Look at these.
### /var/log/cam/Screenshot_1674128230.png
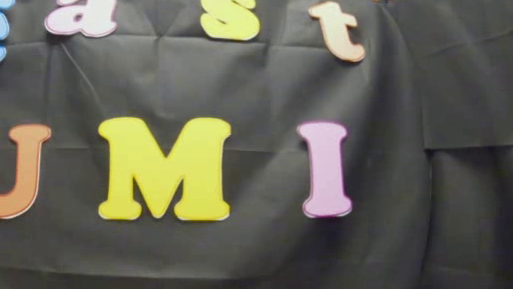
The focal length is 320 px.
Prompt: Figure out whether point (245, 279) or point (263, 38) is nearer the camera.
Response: point (245, 279)

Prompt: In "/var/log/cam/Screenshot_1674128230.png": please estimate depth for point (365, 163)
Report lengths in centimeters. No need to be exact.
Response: approx. 100 cm

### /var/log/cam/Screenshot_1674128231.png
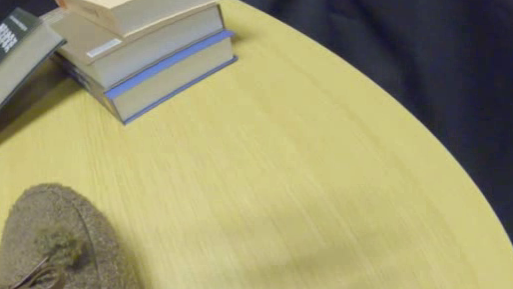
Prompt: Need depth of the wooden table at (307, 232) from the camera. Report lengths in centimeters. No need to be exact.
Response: approx. 21 cm

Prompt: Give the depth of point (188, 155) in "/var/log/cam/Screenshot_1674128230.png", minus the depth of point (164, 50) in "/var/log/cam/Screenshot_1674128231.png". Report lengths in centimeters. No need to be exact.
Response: 54 cm

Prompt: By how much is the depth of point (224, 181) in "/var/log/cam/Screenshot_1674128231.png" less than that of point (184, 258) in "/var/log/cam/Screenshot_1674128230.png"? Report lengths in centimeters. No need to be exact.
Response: 53 cm

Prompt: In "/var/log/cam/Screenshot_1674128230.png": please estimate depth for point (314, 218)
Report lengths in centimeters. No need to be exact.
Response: approx. 91 cm

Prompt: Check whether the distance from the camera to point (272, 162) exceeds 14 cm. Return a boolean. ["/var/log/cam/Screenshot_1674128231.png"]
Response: true

